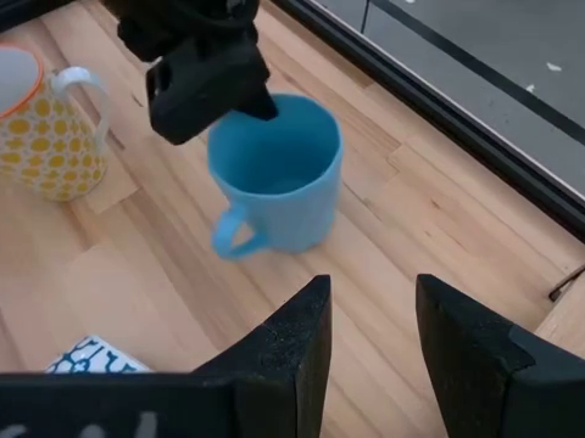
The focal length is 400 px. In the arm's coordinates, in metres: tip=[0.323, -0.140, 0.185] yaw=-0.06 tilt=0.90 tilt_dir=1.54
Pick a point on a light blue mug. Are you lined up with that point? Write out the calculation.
Light blue mug: pixel (274, 157)
Spot straight below the gripper: (366, 389)
Offset right in the picture ≈ -0.068 m
Offset up in the picture ≈ 0.162 m
Picture right, in the arm's axes = (cos(yaw), sin(yaw)) = (cos(-0.06), sin(-0.06)) = (0.998, -0.060)
Picture up, in the arm's axes = (-sin(yaw), cos(yaw)) = (0.060, 0.998)
Move = offset right × picture right + offset up × picture up = -0.068 × (0.998, -0.060) + 0.162 × (0.060, 0.998) = (-0.058, 0.166) m
Goal = tip + move = (0.323, -0.140) + (-0.058, 0.166) = (0.265, 0.026) m
Distance to move = √((-0.058)² + 0.166²) = 0.176 m
Lined up (within 0.02 m)? 0.176 ≥ 0.02, so no
